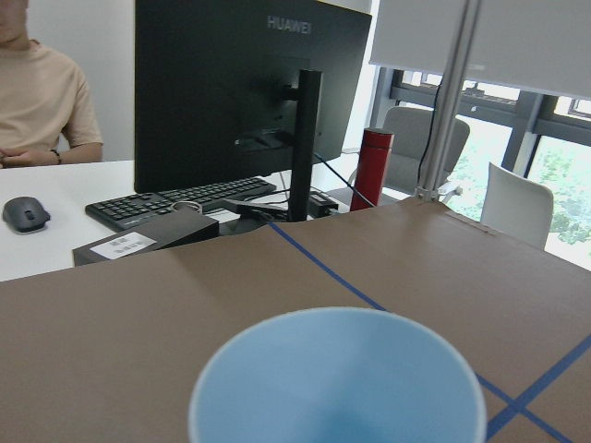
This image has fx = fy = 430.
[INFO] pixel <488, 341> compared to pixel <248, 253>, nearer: Pixel <488, 341>
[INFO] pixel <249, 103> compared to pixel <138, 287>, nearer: Pixel <138, 287>
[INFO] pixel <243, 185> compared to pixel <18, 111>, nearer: Pixel <243, 185>
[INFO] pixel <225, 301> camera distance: 47.0 cm
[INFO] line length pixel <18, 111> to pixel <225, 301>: 94.1 cm
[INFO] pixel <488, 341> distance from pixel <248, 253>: 30.0 cm
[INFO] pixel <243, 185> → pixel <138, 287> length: 48.1 cm
